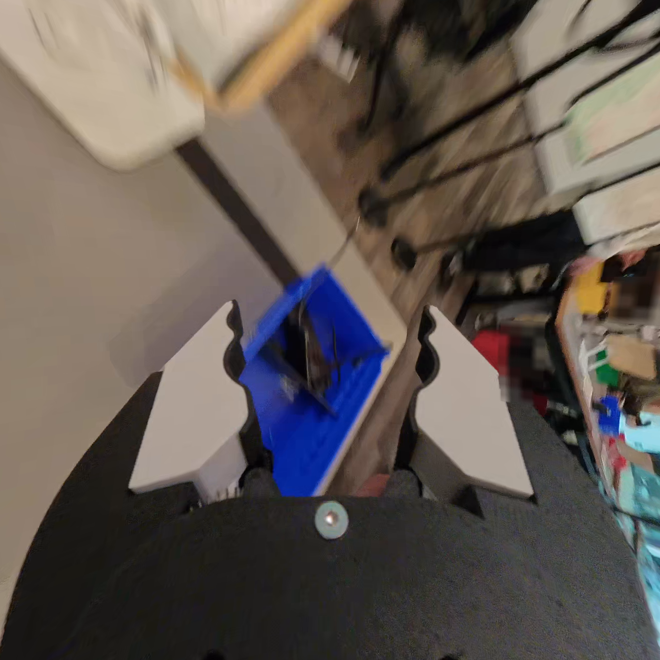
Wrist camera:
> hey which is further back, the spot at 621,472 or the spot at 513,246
the spot at 621,472
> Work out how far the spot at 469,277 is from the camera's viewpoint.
2.46 meters
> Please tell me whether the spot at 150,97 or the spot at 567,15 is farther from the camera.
the spot at 567,15
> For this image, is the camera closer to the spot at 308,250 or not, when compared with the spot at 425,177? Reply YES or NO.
YES
